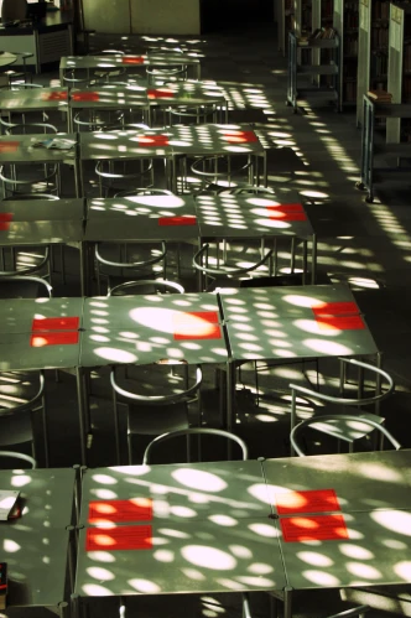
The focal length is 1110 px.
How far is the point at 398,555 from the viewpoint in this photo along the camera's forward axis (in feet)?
14.9

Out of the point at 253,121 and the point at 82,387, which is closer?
the point at 82,387

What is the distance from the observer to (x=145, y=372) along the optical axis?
7871 mm

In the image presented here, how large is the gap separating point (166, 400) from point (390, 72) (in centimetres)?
783

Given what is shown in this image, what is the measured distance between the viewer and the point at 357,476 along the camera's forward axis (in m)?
5.07

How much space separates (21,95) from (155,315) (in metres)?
6.66

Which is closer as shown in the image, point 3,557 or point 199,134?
point 3,557

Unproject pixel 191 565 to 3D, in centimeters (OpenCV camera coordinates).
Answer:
(-6, 104, 452)

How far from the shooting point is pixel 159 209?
28.9ft

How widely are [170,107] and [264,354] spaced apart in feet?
21.4

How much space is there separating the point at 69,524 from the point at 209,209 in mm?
4320

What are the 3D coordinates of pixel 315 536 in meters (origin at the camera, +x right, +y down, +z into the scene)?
(0.46, 0.96, 4.67)

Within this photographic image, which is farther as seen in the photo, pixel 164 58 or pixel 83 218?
pixel 164 58

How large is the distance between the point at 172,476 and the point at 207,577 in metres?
0.76

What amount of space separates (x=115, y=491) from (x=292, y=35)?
11471 mm

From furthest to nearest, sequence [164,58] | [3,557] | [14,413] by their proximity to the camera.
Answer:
[164,58] → [14,413] → [3,557]

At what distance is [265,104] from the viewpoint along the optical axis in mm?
16206

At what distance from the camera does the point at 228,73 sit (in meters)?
18.5

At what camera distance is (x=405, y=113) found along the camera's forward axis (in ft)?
38.0

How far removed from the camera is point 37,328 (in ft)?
21.9

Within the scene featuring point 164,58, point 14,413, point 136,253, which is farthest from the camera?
point 164,58

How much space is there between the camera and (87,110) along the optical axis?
14.1m

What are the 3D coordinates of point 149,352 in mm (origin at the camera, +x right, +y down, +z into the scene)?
(-320, 247, 6347)
